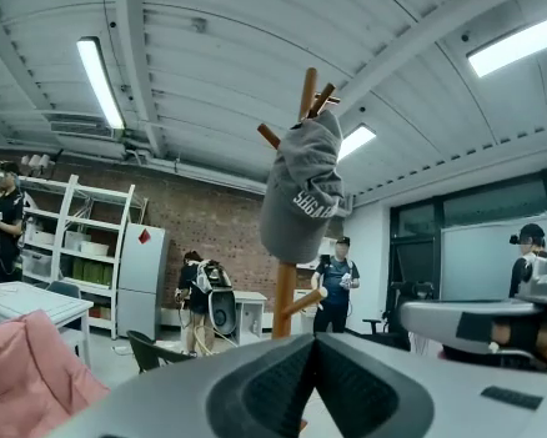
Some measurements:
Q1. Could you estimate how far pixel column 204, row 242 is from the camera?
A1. 2.99 metres

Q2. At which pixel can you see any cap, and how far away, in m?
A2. column 304, row 185, 0.25 metres

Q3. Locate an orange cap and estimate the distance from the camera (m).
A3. I can't spot any orange cap.

